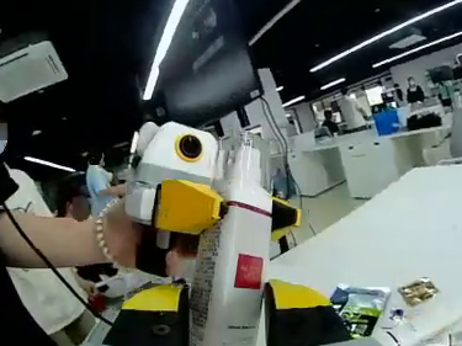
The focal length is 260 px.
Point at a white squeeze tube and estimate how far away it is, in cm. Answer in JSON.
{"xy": [226, 296], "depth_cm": 9.3}
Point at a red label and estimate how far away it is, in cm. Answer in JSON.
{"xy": [250, 265], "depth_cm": 10.1}
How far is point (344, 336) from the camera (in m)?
0.062
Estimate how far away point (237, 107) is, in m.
0.721
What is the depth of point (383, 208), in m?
0.751
